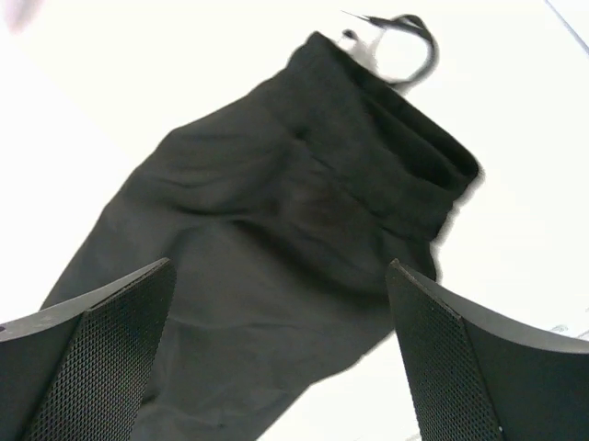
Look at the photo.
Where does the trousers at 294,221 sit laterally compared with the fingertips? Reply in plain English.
Estimate: 0.6 centimeters to the right.

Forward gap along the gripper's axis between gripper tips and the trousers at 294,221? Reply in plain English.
8.9 centimeters along the approach axis.

